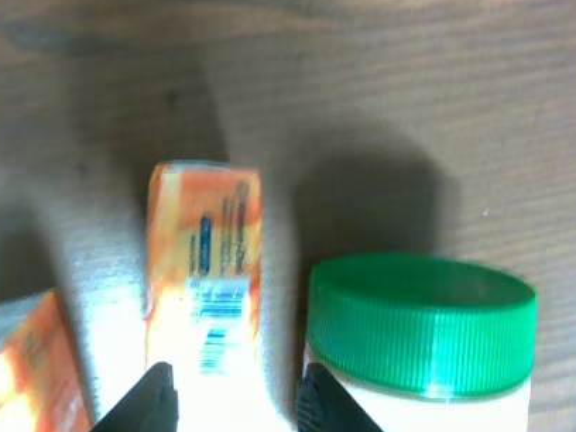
Is the orange pack near 204,233's width under 56mm? Yes.
Quick question, how long is the orange pack near 204,233? About 54mm.
